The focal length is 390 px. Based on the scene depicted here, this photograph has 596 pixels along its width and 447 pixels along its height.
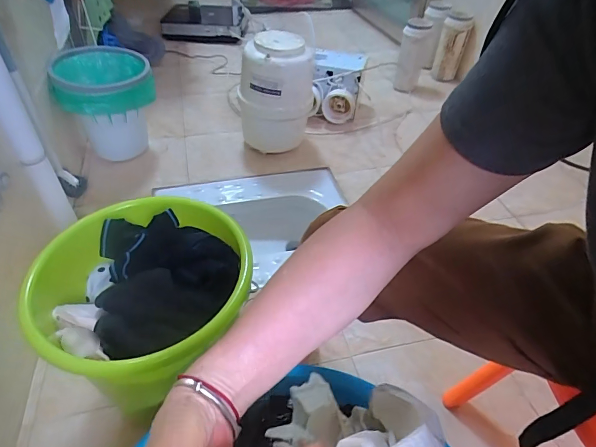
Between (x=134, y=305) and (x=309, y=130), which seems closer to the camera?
(x=134, y=305)

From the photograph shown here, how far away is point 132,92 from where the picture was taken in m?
1.027

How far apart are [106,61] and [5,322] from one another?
802 millimetres

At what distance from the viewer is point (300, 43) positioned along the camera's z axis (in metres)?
1.153

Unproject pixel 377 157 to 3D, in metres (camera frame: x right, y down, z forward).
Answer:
(0.264, -0.219, 1.301)

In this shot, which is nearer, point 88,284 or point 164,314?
point 164,314

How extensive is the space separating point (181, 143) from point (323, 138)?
499 millimetres

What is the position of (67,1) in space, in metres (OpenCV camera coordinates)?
(-0.668, -0.640, 1.098)

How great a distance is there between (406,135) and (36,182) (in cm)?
113.6

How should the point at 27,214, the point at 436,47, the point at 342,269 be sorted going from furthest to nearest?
the point at 436,47 → the point at 27,214 → the point at 342,269

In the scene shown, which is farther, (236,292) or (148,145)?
(148,145)

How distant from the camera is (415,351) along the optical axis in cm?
80.9

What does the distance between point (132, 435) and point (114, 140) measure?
0.825 meters

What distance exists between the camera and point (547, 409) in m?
0.750

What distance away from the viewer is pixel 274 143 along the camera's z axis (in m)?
1.251

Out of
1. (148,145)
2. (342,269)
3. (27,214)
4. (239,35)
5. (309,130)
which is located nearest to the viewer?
(342,269)

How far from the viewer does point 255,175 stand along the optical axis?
1.230 meters

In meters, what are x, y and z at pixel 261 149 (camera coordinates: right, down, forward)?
(-0.122, -0.242, 1.267)

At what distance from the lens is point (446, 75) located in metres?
1.709

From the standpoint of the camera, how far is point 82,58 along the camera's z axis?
3.594 ft

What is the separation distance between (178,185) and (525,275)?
3.178ft

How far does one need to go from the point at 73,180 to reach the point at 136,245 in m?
0.546

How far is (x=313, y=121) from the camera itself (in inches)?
56.92
